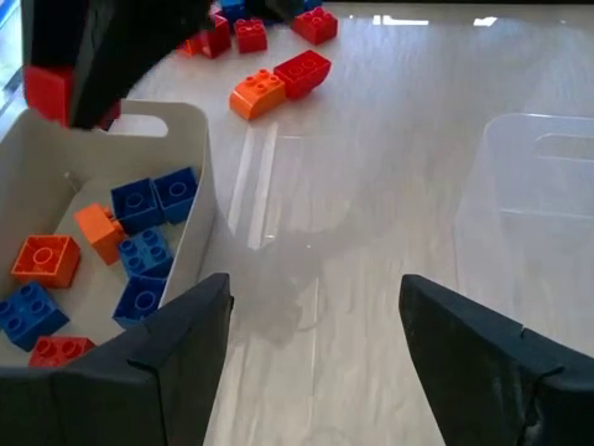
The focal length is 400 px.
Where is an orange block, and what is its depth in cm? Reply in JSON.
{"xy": [258, 97], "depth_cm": 36.9}
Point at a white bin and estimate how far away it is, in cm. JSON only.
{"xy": [55, 169], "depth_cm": 31.2}
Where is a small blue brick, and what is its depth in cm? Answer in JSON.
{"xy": [30, 316], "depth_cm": 25.5}
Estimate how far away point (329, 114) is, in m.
0.38
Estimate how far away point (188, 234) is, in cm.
24.9
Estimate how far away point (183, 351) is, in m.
0.07
